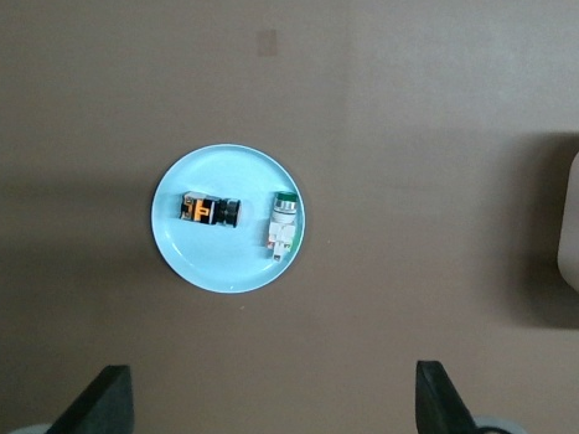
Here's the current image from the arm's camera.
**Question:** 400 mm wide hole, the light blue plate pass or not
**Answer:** Yes.

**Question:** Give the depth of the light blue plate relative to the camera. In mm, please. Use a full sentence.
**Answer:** Relative to the camera, the light blue plate sits at a depth of 604 mm.

